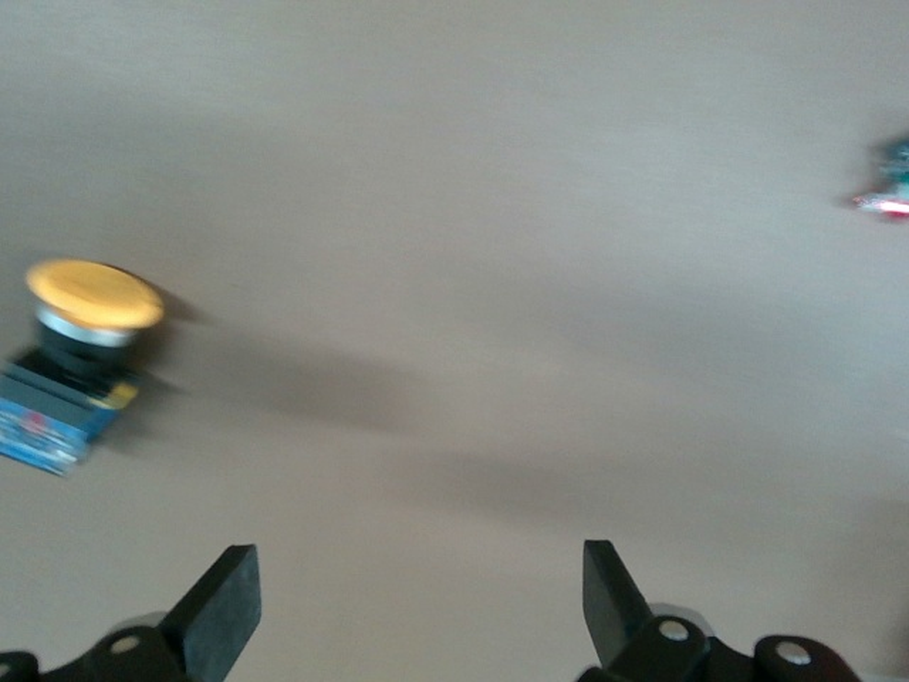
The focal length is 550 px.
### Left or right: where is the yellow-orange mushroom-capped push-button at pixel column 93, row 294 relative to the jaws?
Horizontally, the yellow-orange mushroom-capped push-button at pixel column 93, row 294 is offset from the gripper to the left.

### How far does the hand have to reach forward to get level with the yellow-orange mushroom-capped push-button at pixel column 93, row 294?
In the gripper's forward direction, the gap from the tips to the yellow-orange mushroom-capped push-button at pixel column 93, row 294 measures 4.1 centimeters.

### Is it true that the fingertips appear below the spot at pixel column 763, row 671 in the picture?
No.

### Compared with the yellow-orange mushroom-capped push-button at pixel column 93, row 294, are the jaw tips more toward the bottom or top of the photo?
The jaw tips are closer to the bottom edge than the yellow-orange mushroom-capped push-button at pixel column 93, row 294.

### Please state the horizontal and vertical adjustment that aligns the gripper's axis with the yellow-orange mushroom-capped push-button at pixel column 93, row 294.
The alignment correction needed for the yellow-orange mushroom-capped push-button at pixel column 93, row 294 in the gripper's frame is 12.3 centimeters to the left and 7.8 centimeters up.

